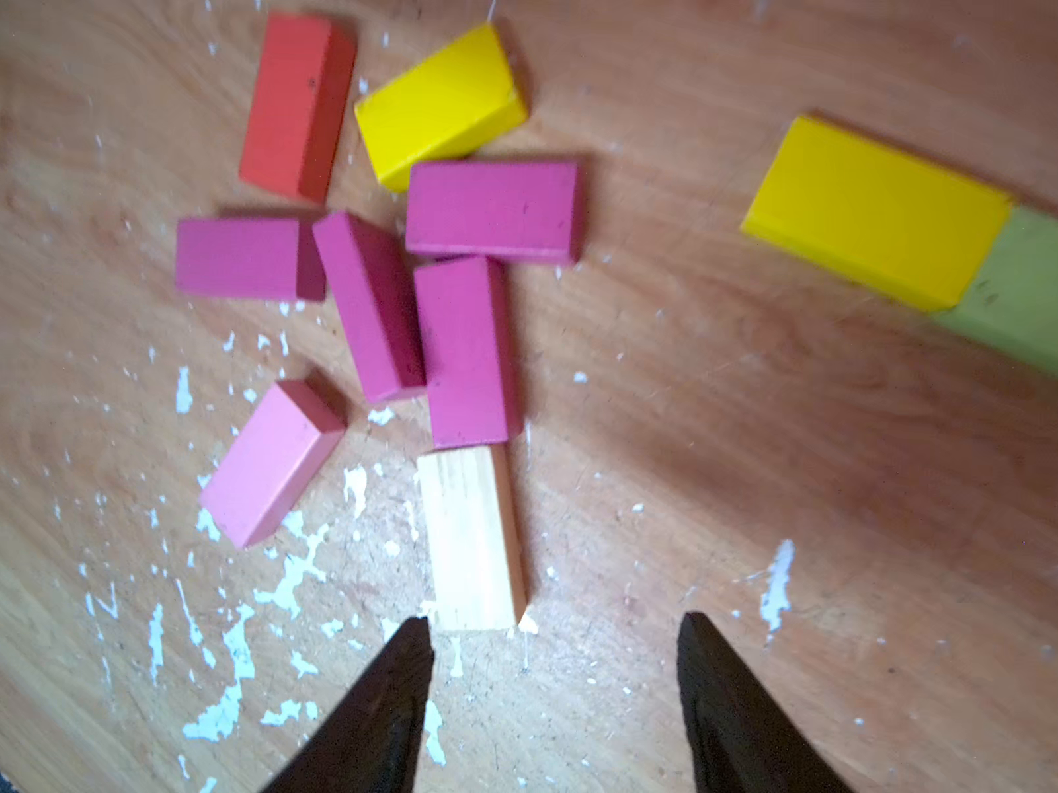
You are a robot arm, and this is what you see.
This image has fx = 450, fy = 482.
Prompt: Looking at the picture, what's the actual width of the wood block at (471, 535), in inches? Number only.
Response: 1.3

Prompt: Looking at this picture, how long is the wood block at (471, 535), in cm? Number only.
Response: 6.2

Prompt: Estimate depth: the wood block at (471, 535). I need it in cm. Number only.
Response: 16.2

